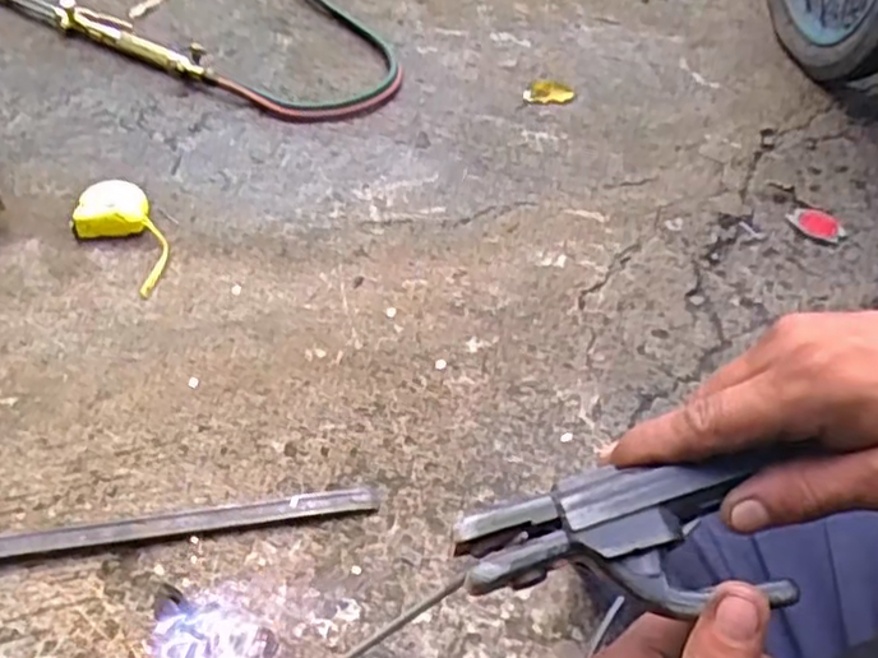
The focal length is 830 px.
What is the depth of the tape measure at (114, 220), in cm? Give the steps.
Edges: (83, 191), (166, 267)
Real span ≈ 13.4 cm
Apparent span = √((166 − 83)² + (267 − 191)²) = 113 px
Distance = focal length × real span / apparent span = 830 × 13.4 / 113 = 98.4 cm
